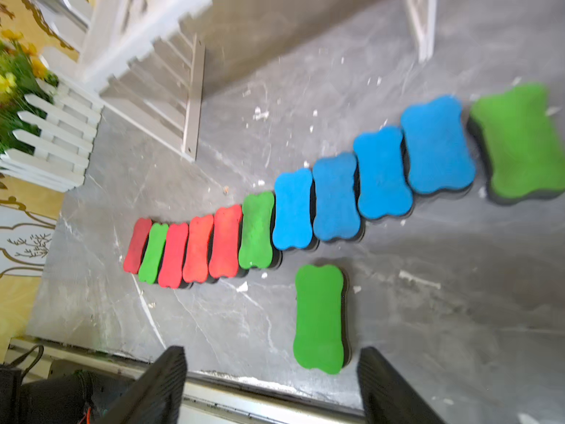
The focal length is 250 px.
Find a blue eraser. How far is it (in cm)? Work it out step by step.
Position in the image: (442, 166)
Endpoints: (432, 101), (443, 190)
Span in the image = √((443 - 432)² + (190 - 101)²) = 90 px
Physical span ≈ 6.5 cm
Distance = focal length × physical span / span in the image = 250 × 6.5 / 90 = 18.1 cm
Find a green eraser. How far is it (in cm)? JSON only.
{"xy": [149, 269], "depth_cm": 29.6}
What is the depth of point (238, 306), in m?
0.240
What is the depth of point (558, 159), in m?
0.141
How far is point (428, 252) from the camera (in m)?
0.176
